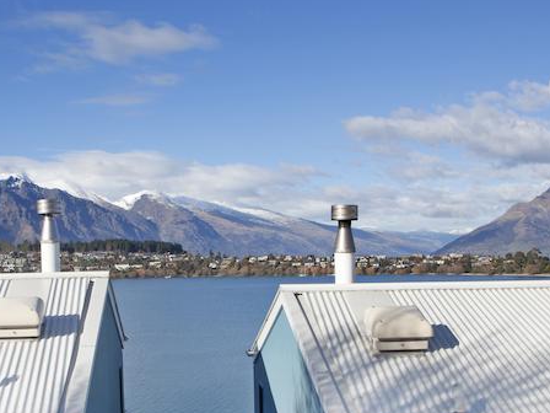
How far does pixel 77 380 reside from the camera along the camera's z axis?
6.12 m

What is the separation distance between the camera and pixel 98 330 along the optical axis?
275 inches

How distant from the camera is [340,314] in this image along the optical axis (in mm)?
7148

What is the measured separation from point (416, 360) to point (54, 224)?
17.4 ft

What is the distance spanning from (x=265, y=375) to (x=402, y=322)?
3.30 metres

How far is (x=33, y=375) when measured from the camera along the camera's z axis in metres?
6.10

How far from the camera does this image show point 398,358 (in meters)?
6.39

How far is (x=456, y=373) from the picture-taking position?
20.5 ft

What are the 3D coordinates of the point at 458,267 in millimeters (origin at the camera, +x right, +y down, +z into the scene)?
(13330, 4612, 52219)

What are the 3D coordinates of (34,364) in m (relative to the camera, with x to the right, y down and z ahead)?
(-2.28, 1.50, 6.27)

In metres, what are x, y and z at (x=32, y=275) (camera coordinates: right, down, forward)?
(-2.89, 0.83, 7.96)

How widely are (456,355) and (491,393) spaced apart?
63 cm

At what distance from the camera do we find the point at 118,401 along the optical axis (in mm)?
9849

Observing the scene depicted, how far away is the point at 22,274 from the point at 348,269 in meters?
4.00

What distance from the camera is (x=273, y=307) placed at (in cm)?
841

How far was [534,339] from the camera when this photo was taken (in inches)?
272
